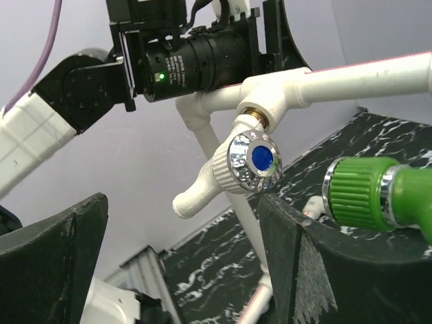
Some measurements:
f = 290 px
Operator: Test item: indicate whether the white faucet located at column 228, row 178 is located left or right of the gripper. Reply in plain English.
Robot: To grasp the white faucet located at column 228, row 178, the jaws have to slide right.
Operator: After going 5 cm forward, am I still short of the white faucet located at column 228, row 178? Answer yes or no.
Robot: no
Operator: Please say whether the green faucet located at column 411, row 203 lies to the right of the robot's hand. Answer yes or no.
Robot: yes
